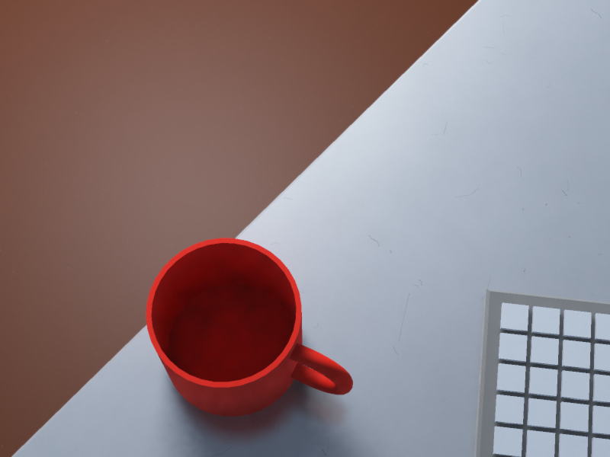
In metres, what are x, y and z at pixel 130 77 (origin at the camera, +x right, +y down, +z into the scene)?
(-0.251, -0.217, 1.601)

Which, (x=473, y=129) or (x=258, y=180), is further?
(x=258, y=180)

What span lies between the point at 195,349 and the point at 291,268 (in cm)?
8.0

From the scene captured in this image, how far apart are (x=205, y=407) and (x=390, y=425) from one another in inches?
4.38

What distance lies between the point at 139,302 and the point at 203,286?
810mm

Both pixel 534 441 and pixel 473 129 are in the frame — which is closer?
pixel 534 441

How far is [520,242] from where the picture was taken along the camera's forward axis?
71.1cm

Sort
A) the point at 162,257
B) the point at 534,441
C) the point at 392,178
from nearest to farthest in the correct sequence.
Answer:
the point at 534,441 → the point at 392,178 → the point at 162,257

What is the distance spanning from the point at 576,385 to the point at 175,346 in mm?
243

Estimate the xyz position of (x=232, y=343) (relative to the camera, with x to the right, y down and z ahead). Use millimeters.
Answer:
(-45, 71, 684)

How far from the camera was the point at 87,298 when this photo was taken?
4.867 ft

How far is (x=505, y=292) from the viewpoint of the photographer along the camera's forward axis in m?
0.685

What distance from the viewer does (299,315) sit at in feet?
2.008

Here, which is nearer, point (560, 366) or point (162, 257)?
point (560, 366)

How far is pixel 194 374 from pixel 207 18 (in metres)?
1.039

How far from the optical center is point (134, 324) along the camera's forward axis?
1471 millimetres

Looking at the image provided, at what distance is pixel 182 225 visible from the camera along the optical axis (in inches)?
59.83

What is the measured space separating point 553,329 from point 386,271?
109mm

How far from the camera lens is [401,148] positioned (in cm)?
73.5

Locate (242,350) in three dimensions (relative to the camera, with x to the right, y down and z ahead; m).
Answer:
(-0.038, 0.075, 0.683)

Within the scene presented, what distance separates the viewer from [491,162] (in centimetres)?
73.1

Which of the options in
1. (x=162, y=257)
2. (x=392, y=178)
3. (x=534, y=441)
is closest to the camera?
(x=534, y=441)

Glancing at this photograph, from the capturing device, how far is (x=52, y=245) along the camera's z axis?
4.955 ft
